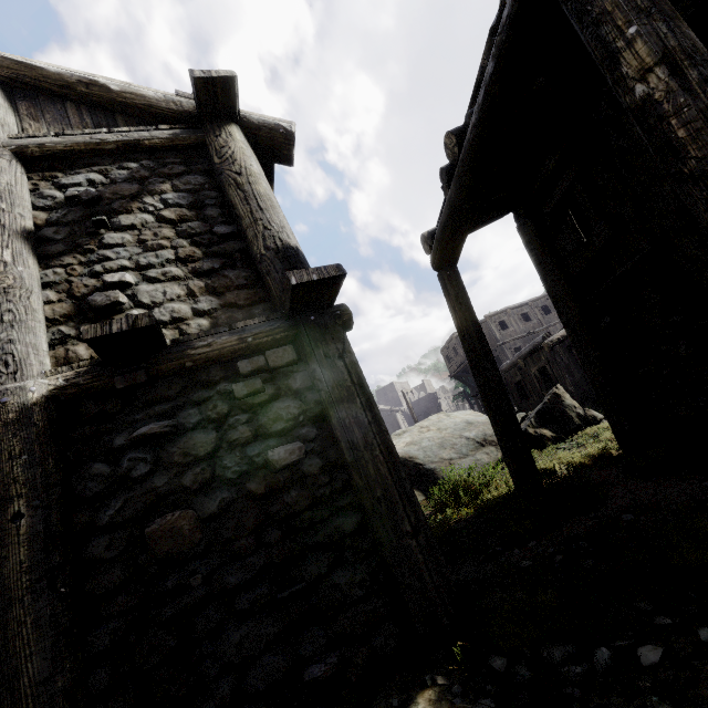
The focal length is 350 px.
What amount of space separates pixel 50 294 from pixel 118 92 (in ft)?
9.35

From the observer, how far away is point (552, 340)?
46.2 feet

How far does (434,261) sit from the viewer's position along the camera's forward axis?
6.75 metres

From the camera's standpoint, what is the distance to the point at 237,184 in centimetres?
398

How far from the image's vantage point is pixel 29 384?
2.72m

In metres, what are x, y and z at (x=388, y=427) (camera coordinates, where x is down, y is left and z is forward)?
(9.93, -4.70, 47.78)

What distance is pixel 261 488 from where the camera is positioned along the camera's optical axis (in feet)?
9.41

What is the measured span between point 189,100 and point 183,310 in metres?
2.97

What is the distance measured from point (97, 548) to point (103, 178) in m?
3.69

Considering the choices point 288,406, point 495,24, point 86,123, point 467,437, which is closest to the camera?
point 288,406

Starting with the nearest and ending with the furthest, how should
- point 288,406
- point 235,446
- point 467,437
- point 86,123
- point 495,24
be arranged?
point 235,446
point 288,406
point 495,24
point 86,123
point 467,437

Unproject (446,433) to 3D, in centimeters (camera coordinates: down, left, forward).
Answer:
(270, -315, 1206)

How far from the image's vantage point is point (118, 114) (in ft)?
14.3

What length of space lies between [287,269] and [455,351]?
107 ft

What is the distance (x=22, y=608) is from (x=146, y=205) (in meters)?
3.57

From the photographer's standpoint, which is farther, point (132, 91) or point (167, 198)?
point (132, 91)

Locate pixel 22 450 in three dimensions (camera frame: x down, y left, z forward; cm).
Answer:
(69, 236, 252)

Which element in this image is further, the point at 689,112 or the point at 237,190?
the point at 237,190

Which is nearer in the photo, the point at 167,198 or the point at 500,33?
the point at 500,33

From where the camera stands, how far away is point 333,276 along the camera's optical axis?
3031 millimetres

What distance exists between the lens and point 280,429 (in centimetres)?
308

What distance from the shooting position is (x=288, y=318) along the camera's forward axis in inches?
134

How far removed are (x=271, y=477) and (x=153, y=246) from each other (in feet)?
8.59
